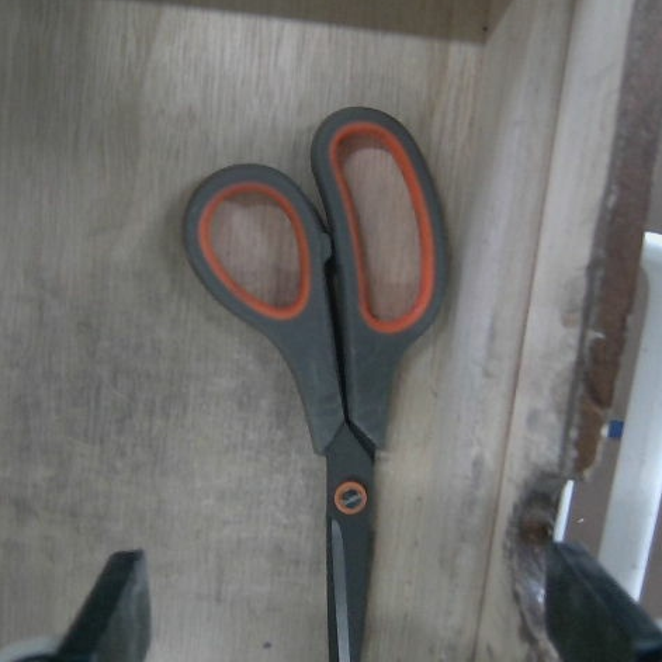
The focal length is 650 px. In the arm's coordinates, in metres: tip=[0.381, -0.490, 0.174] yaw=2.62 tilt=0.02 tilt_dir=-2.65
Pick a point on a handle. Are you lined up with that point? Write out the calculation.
Handle: at (377, 342)
Where the gripper would land: (330, 493)
Error right in the picture ≈ 0.015 m
Error up in the picture ≈ 0.048 m
Picture right, in the arm's axes = (cos(yaw), sin(yaw)) = (cos(2.62), sin(2.62)) = (-0.867, 0.498)
Picture up, in the arm's axes = (-sin(yaw), cos(yaw)) = (-0.498, -0.867)
Move = error right * picture right + error up * picture up = 0.015 * (-0.867, 0.498) + 0.048 * (-0.498, -0.867) = (-0.037, -0.034) m
New position = tip + move = (0.381, -0.490) + (-0.037, -0.034) = (0.344, -0.524) m
Length of the move = sqrt((-0.037)^2 + (-0.034)^2) = 0.050 m
Lined up (within 0.02 m)? 0.050 >= 0.02, so no
